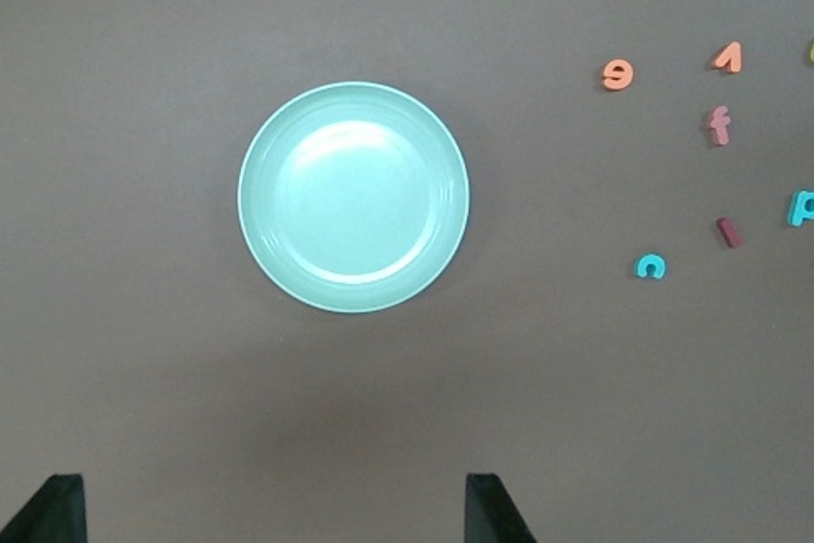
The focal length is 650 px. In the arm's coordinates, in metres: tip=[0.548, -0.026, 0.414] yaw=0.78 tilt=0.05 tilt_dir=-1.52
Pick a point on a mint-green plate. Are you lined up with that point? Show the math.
Mint-green plate: pixel (354, 175)
Where the gripper would land: (321, 257)
Error right in the picture ≈ 0.031 m
Error up in the picture ≈ 0.072 m
Picture right, in the arm's axes = (cos(yaw), sin(yaw)) = (cos(0.78), sin(0.78)) = (0.711, 0.703)
Picture up, in the arm's axes = (-sin(yaw), cos(yaw)) = (-0.703, 0.711)
Move = error right · picture right + error up · picture up = 0.031 · (0.711, 0.703) + 0.072 · (-0.703, 0.711) = (-0.029, 0.073) m
Goal = tip + move = (0.548, -0.026) + (-0.029, 0.073) = (0.519, 0.047) m
Distance to move = √((-0.029)² + 0.073²) = 0.079 m
Lined up (within 0.02 m)? 0.079 ≥ 0.02, so no
